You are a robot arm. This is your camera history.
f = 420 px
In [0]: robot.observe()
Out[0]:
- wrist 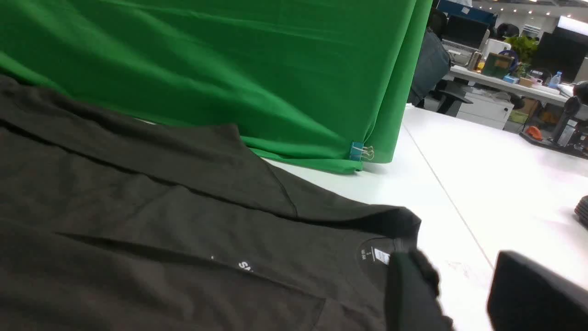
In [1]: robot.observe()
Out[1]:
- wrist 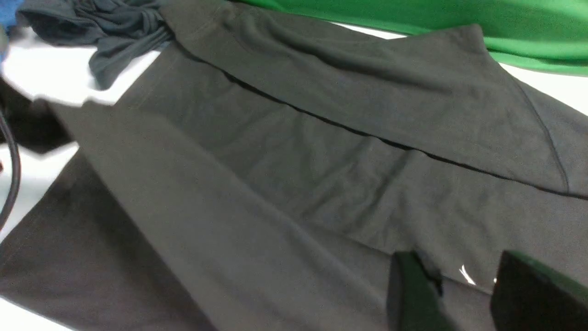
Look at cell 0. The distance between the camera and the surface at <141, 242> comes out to 15.6 inches.
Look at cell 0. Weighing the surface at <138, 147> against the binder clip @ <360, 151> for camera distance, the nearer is the surface at <138, 147>.
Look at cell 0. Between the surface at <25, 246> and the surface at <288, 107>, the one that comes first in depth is the surface at <25, 246>.
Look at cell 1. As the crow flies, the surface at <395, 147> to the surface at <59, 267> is 14.4 inches.
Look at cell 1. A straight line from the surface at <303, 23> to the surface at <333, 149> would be 9.1 inches long.
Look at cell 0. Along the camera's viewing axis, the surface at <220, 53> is 25.6 inches out.
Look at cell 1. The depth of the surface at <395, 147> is 18.2 inches.
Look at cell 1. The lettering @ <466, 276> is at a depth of 14.7 inches.
